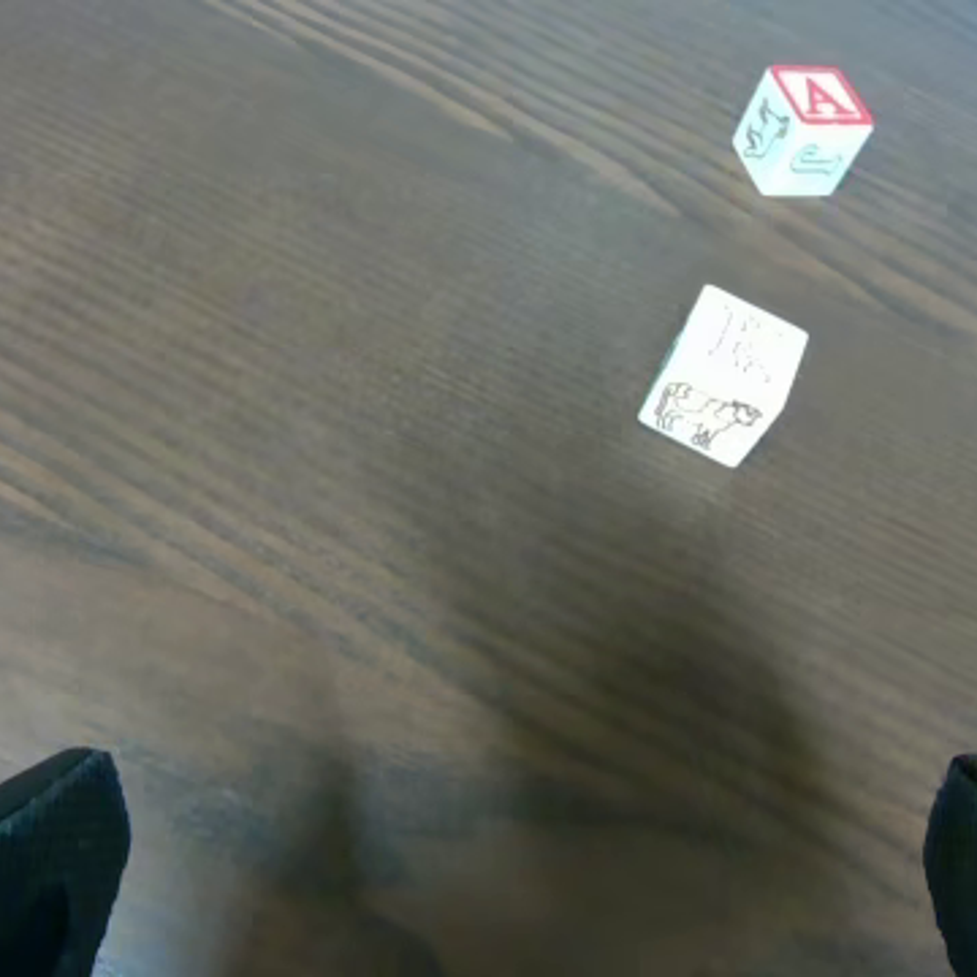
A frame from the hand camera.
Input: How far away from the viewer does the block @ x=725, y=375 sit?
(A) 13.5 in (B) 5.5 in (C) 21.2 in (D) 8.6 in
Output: D
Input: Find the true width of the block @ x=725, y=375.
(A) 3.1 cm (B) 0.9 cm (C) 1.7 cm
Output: A
